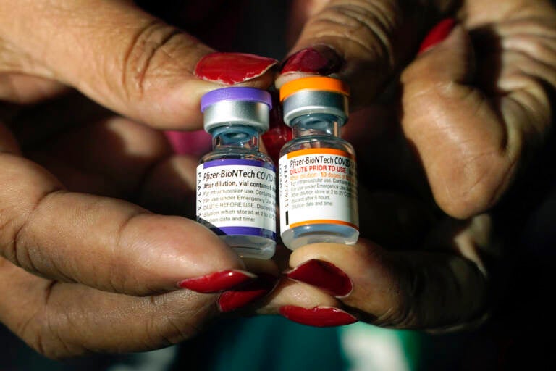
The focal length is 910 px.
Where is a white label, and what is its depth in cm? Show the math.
Pixel: (318, 188)
Opposite edges: (280, 194), (356, 182)
Size in the image = √((356 − 280)² + (194 − 182)²) = 77 px
Physical size ≈ 1.6 cm
Depth = focal length × physical size ÷ size in the image = 910 × 1.6 ÷ 77 = 18.9 cm
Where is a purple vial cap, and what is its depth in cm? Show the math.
Pixel: (235, 96)
Opposite edges: (200, 98), (269, 94)
Size in the image = √((269 − 200)² + (98 − 94)²) = 69 px
Physical size ≈ 1.4 cm
Depth = focal length × physical size ÷ size in the image = 910 × 1.4 ÷ 69 = 18.5 cm
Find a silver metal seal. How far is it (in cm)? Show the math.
Pixel: (237, 114)
Opposite edges: (204, 114), (268, 114)
Size in the image = 268 − 204 = 64 px
Physical size ≈ 1.4 cm
Depth = focal length × physical size ÷ size in the image = 910 × 1.4 ÷ 64 = 19.9 cm
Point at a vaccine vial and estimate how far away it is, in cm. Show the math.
Pixel: (317, 165)
Opposite edges: (314, 77), (320, 240)
Size in the image = √((320 − 314)² + (240 − 77)²) = 163 px
Physical size ≈ 3.4 cm
Depth = focal length × physical size ÷ size in the image = 910 × 3.4 ÷ 163 = 19.0 cm
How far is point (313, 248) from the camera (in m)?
0.188
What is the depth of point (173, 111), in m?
0.203
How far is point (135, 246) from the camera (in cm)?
18.1
